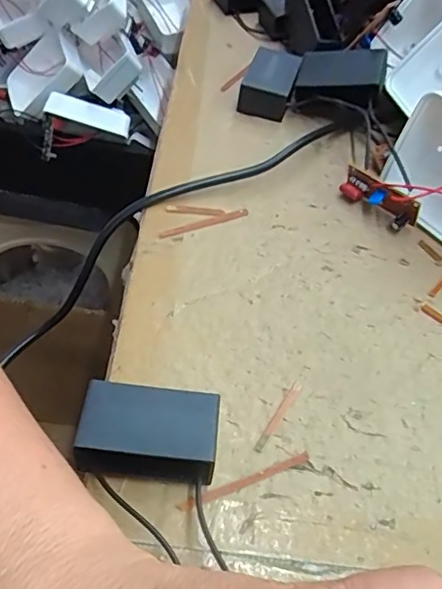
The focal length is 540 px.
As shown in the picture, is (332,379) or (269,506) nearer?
(269,506)

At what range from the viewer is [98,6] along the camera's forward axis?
568mm

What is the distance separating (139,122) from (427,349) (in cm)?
49.5

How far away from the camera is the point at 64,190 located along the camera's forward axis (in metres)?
0.651

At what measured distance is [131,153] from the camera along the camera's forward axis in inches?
23.72

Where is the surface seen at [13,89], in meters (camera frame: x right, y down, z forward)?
(-0.234, -0.227, 0.632)

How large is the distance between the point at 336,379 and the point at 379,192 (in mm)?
109

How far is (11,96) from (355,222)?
1.635 feet

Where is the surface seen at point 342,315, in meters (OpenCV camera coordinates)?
(0.055, 0.010, 0.248)

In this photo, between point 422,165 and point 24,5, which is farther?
point 24,5

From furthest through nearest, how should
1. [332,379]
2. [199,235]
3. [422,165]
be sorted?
[422,165]
[199,235]
[332,379]

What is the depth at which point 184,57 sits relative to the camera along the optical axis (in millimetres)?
382

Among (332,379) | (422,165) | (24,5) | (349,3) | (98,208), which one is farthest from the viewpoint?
(98,208)

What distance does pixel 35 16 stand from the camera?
583 mm

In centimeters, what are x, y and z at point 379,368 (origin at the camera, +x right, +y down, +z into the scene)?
(6.7, 3.1, 22.9)

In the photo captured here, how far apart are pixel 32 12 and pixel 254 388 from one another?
1.729 feet

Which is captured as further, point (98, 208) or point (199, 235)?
point (98, 208)

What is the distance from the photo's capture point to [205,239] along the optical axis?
27.1 cm

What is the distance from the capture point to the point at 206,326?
236 millimetres

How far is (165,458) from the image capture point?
0.570ft

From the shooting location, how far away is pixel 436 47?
1.033 ft

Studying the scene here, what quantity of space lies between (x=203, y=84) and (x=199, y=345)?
0.662ft

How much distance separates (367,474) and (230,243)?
127 mm
